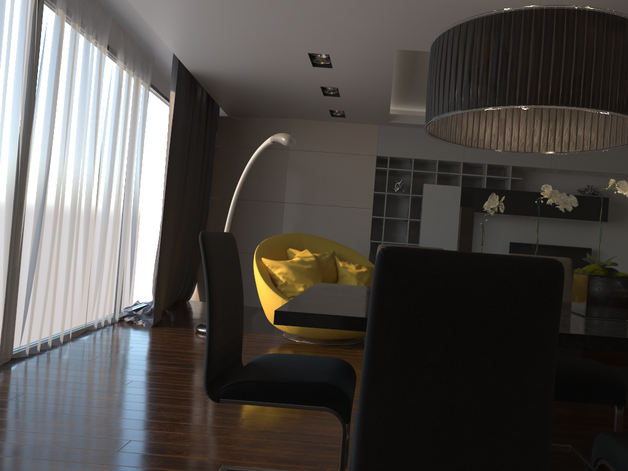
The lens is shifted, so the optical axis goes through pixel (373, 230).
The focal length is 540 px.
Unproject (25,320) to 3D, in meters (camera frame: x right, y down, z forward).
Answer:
(-2.31, 0.60, 3.58)

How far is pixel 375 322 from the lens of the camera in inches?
42.4

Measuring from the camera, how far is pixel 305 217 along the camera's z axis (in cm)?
704

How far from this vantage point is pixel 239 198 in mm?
7158

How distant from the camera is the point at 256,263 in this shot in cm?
495

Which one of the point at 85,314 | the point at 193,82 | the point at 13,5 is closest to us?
the point at 13,5

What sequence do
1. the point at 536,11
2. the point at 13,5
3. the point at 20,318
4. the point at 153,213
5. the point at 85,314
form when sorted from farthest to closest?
the point at 153,213, the point at 85,314, the point at 20,318, the point at 13,5, the point at 536,11

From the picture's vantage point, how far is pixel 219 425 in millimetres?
2691

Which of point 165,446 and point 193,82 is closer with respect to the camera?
point 165,446

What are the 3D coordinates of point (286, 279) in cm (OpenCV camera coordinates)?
(-80, 45, 492)

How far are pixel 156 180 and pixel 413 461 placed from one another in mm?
5976

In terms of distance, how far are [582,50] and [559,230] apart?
6.11 meters

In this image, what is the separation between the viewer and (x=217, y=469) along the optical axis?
2192 mm

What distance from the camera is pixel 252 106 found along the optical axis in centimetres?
655

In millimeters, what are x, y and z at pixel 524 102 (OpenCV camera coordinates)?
(456, -387, 1631)

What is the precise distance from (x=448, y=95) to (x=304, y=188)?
537 cm

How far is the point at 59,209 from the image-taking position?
13.0 ft

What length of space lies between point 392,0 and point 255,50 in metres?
1.59

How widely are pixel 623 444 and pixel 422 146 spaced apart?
5865 mm

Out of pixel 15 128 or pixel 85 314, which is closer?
pixel 15 128

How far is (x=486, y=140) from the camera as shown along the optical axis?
2219 mm

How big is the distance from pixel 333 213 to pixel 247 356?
308cm

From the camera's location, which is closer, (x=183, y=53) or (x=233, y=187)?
(x=183, y=53)
